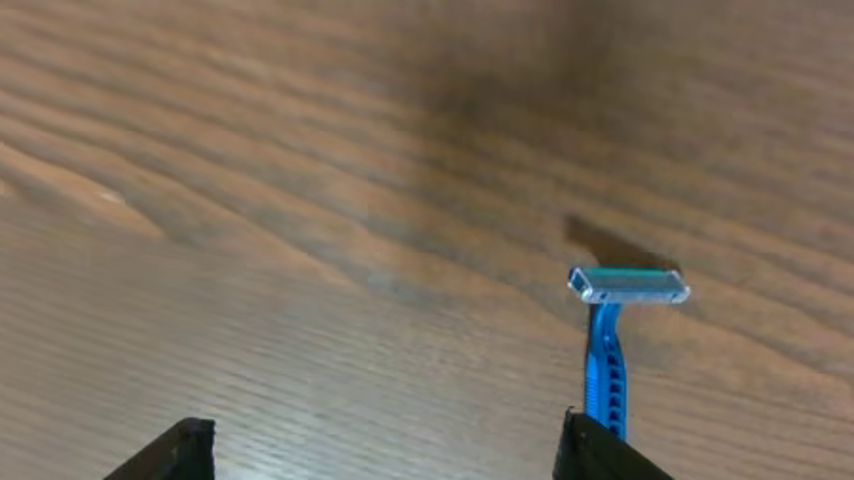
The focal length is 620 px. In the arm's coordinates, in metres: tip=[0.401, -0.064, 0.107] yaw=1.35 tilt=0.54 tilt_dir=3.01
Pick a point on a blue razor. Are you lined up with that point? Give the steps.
Blue razor: pixel (610, 287)
Spot straight below the gripper: (387, 357)
Gap right in the picture ≈ 0.070 m
Gap up in the picture ≈ 0.025 m
Picture right, in the arm's axes = (cos(yaw), sin(yaw)) = (cos(1.35), sin(1.35)) = (0.219, 0.976)
Picture up, in the arm's axes = (-sin(yaw), cos(yaw)) = (-0.976, 0.219)
Move = gap right × picture right + gap up × picture up = 0.070 × (0.219, 0.976) + 0.025 × (-0.976, 0.219) = (-0.009, 0.074) m
Goal = tip + move = (0.401, -0.064) + (-0.009, 0.074) = (0.392, 0.010) m
Length of the move = √((-0.009)² + 0.074²) = 0.075 m
Lined up (within 0.02 m)? 0.075 ≥ 0.02, so no
